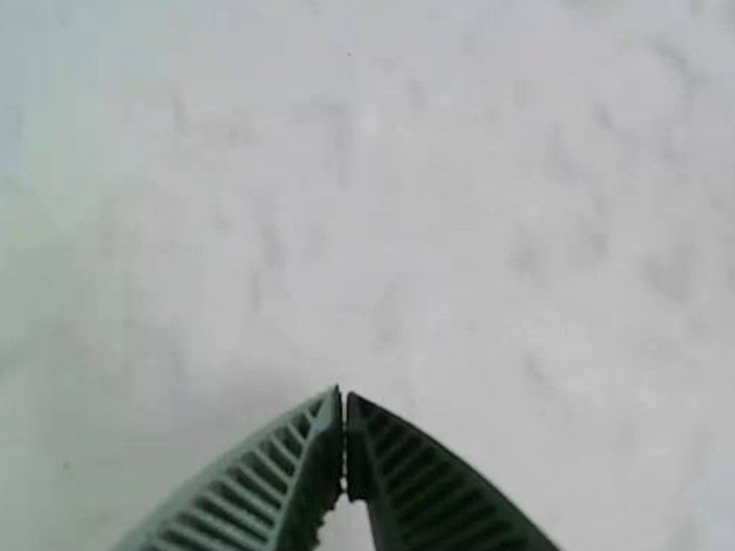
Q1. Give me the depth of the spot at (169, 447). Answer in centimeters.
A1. About 16.3 cm from the camera.

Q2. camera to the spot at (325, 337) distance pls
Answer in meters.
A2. The camera is 0.163 m from the spot at (325, 337).

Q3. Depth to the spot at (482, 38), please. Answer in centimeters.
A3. 18.0 cm.

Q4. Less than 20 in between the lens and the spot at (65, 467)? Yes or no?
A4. Yes

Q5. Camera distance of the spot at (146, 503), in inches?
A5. Around 6.3 in.

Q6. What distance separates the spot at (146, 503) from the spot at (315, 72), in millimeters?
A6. Around 122 mm, point to point.

